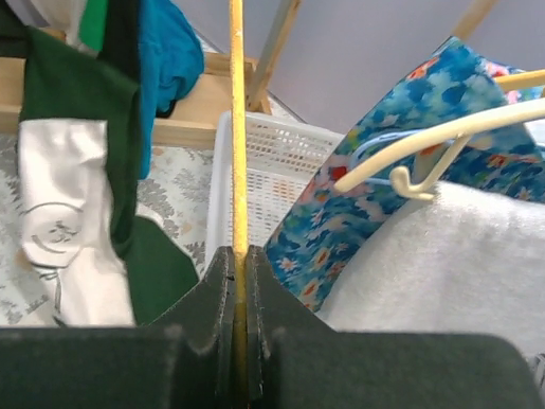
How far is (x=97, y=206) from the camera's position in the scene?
0.513 metres

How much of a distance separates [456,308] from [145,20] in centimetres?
43.6

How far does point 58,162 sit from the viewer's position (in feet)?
1.587

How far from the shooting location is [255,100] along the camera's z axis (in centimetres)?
83.3

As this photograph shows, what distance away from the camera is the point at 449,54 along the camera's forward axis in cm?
25.5

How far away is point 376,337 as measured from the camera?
0.112 ft

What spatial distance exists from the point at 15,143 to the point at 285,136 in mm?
453

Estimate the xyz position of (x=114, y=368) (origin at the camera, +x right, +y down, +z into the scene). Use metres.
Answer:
(-0.012, 0.013, 0.031)

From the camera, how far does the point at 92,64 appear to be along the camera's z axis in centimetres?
44.1

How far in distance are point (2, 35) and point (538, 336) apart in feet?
2.190

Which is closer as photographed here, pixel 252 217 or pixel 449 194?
pixel 449 194

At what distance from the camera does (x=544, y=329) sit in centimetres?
43.9

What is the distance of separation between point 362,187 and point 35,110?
1.309 feet

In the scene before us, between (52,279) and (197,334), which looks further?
(52,279)

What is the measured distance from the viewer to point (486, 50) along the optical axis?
2.154 ft

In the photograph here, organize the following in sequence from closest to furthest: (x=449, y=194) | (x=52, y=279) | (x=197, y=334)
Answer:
1. (x=197, y=334)
2. (x=449, y=194)
3. (x=52, y=279)

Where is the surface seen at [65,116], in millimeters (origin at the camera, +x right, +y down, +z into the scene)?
(-247, -105, 479)

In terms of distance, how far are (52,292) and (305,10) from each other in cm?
68.0

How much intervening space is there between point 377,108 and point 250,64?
0.683m

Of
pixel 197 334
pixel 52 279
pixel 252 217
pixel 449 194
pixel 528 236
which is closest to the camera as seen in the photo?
pixel 197 334

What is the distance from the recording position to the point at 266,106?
0.829 m

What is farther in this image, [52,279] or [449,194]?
[52,279]

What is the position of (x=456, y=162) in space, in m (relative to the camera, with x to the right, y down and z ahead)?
(0.135, -0.031, 0.313)
